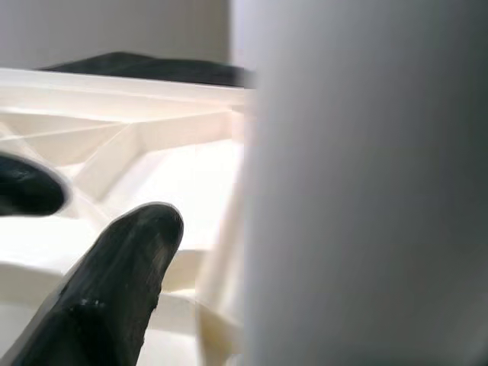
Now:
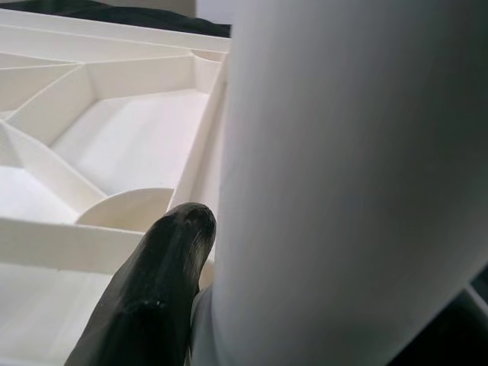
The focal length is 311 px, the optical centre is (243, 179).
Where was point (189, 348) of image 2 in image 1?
out of view
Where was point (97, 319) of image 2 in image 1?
on the gripper
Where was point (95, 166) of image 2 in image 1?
hidden
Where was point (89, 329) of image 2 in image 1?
on the gripper
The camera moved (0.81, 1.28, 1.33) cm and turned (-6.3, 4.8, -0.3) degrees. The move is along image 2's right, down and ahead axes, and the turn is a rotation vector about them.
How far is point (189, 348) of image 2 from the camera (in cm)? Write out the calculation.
Match in image 1: out of view, so can't triangulate
Estimated depth ≈ 6.4 cm
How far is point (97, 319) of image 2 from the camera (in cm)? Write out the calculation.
Match in image 1: it moves with the camera, so can't triangulate
Estimated depth ≈ 5.9 cm
